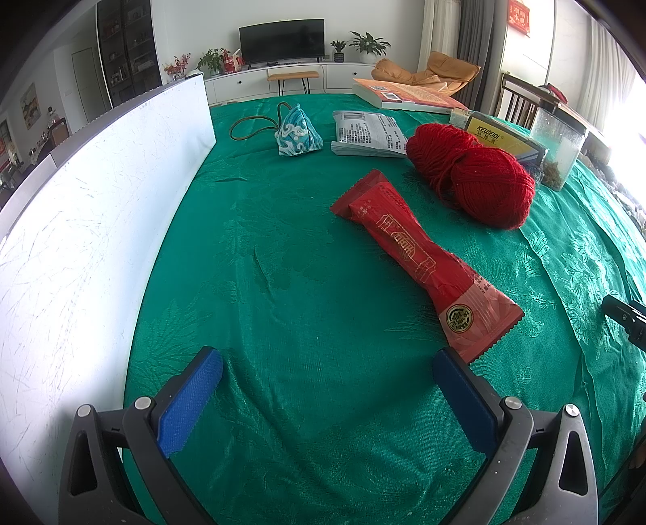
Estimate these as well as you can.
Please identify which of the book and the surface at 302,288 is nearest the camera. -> surface at 302,288
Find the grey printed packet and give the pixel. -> 370,134
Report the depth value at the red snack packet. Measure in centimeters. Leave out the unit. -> 12.0
